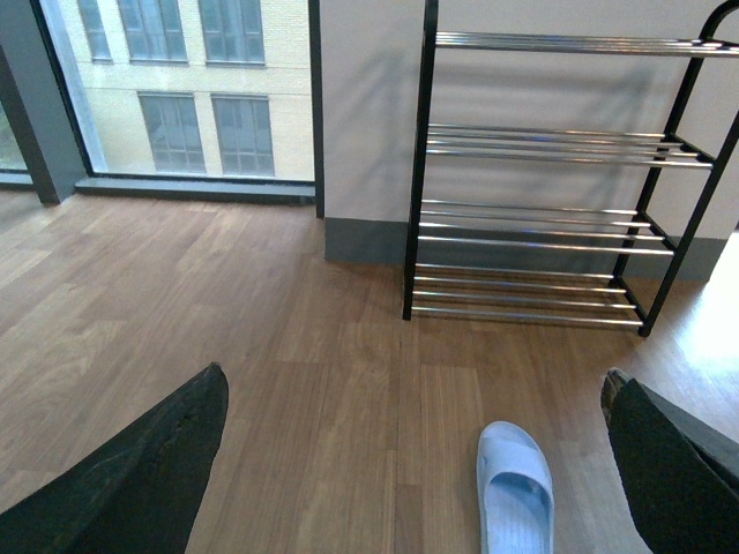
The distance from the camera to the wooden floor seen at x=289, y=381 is 796 millimeters.
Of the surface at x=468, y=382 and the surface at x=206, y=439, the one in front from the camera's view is the surface at x=206, y=439.
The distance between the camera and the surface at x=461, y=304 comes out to 997 millimeters.
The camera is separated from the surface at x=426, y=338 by 897 millimeters.
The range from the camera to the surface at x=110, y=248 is 1203 millimeters.
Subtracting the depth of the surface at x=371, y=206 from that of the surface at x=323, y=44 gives -190 millimeters.
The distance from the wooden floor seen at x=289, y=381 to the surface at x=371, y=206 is 447 millimeters.
